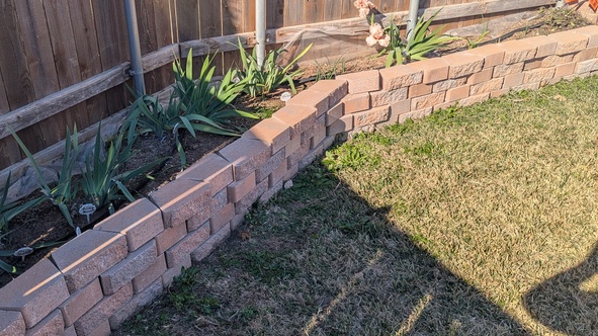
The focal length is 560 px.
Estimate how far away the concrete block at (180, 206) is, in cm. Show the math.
Endpoints: (160, 211), (211, 186)
True size ≈ 26.4 cm
Size in the image = √((211 − 160)² + (211 − 186)²) = 57 px
Depth = focal length × true size / size in the image = 560 × 26.4 / 57 = 259.4 cm
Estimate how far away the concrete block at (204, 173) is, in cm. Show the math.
Endpoints: (176, 181), (217, 154)
True size ≈ 24.4 cm
Size in the image = √((217 − 176)² + (181 − 154)²) = 49 px
Depth = focal length × true size / size in the image = 560 × 24.4 / 49 = 278.9 cm
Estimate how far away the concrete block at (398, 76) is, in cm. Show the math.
Endpoints: (381, 81), (422, 71)
True size ≈ 28.6 cm
Size in the image = √((422 − 381)² + (81 − 71)²) = 42 px
Depth = focal length × true size / size in the image = 560 × 28.6 / 42 = 381.3 cm
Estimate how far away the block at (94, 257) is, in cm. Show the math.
Endpoints: (61, 273), (122, 234)
True size ≈ 28.6 cm
Size in the image = √((122 − 61)² + (273 − 234)²) = 72 px
Depth = focal length × true size / size in the image = 560 × 28.6 / 72 = 222.4 cm
